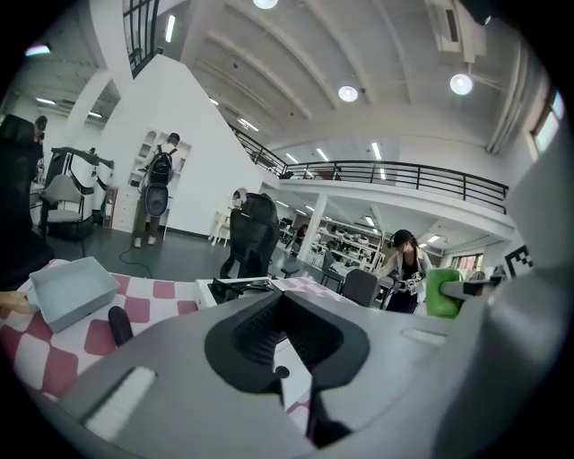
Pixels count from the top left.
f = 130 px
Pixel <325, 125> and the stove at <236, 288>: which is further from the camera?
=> pixel <325, 125>
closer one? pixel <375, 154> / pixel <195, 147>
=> pixel <195, 147>
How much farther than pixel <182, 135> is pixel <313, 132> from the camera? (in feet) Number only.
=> 10.3
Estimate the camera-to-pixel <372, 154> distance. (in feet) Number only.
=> 16.4
